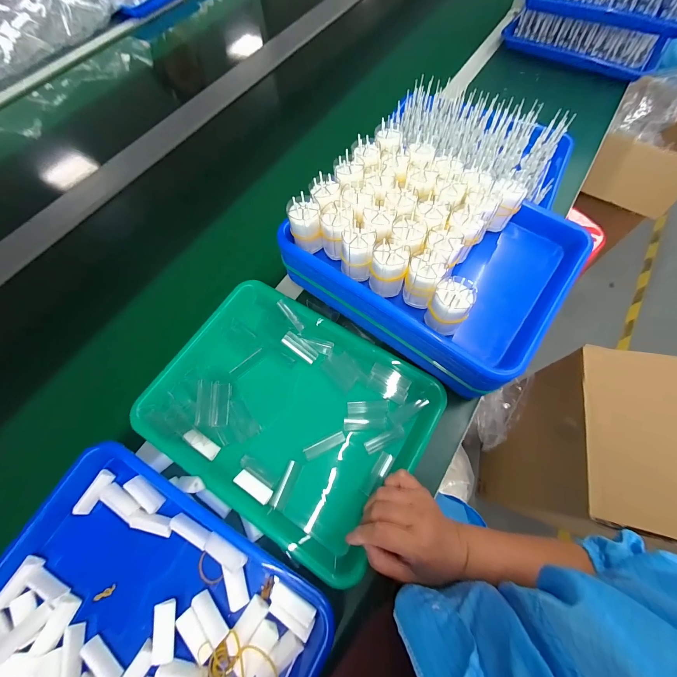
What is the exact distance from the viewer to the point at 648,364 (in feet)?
2.01

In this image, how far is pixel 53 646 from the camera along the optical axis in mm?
296

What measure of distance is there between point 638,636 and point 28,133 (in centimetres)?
148.0

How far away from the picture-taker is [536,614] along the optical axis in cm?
18.7

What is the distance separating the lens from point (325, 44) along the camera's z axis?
134.4 centimetres

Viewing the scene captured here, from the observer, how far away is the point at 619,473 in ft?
2.00

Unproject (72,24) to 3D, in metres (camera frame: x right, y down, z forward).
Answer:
(-0.705, -0.832, 0.797)

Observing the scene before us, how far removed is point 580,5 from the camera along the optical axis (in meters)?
0.62

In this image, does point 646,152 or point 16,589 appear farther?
point 646,152

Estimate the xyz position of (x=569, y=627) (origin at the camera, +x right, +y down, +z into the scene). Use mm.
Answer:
(128, 159, 166)

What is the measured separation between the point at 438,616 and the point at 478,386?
0.21m

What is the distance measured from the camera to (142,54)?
963 mm

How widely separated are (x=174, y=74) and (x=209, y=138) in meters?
0.55

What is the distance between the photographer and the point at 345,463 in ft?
1.24

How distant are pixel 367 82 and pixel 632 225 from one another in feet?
3.22

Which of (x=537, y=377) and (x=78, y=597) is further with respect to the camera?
(x=537, y=377)

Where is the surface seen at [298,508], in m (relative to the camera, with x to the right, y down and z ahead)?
(-0.047, 0.198, 0.351)

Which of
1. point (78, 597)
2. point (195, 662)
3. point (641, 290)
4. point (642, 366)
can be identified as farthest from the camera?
point (641, 290)

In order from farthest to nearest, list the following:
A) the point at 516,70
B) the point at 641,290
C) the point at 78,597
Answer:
the point at 641,290
the point at 516,70
the point at 78,597

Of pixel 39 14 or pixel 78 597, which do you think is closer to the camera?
pixel 78 597

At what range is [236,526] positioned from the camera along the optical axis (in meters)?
0.34

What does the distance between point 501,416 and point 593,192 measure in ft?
2.74

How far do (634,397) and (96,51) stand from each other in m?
1.63
